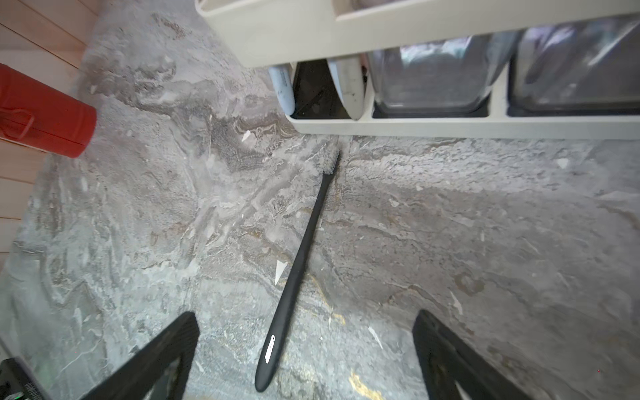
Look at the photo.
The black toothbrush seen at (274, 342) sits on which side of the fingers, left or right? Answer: Left
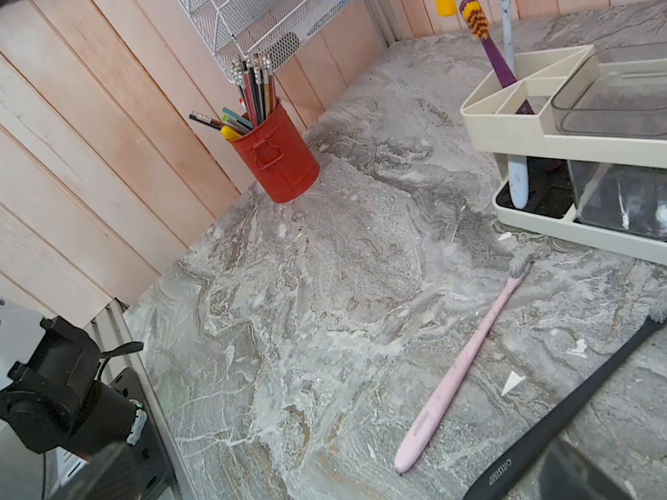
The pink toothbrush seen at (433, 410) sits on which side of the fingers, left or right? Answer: Right
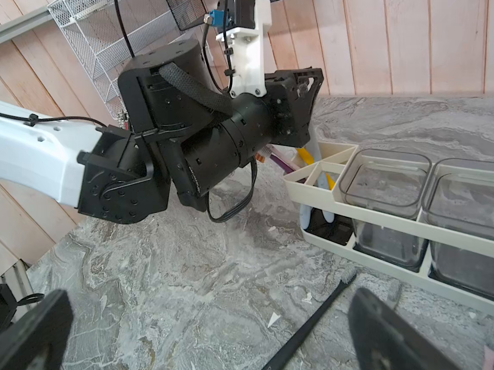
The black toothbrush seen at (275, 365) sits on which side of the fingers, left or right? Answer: Right
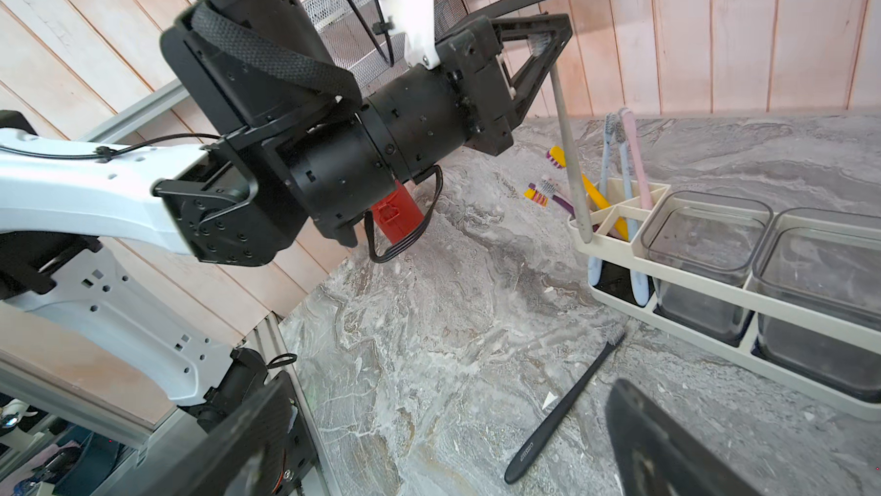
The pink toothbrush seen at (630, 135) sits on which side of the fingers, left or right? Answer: Right
